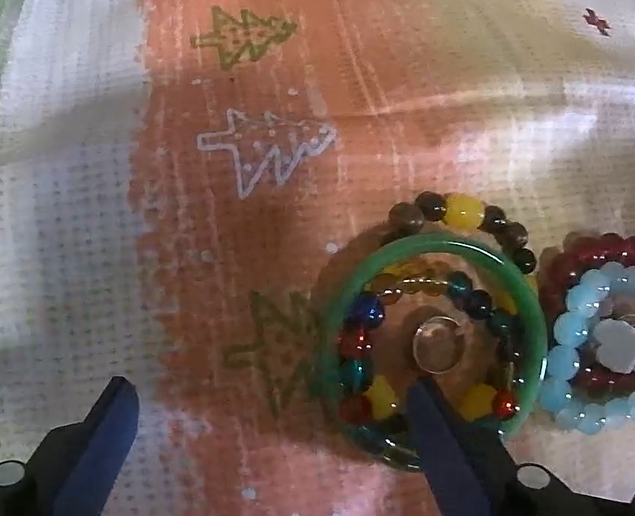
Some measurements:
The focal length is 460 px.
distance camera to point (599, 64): 17.6 cm.
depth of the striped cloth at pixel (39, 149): 13.3 cm.
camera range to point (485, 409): 12.9 cm.
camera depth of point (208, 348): 13.0 cm.
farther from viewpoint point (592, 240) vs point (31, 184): Point (592, 240).
